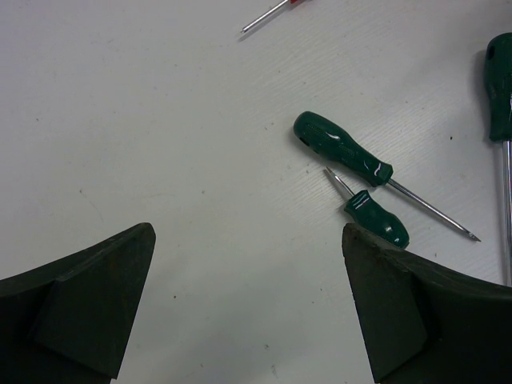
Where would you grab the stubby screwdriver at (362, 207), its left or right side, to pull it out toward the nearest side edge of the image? right
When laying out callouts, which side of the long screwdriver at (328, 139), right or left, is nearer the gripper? left
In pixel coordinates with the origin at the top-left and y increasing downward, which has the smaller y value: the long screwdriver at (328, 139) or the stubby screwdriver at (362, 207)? the long screwdriver
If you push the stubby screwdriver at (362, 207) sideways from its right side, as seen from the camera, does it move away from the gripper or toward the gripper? toward the gripper
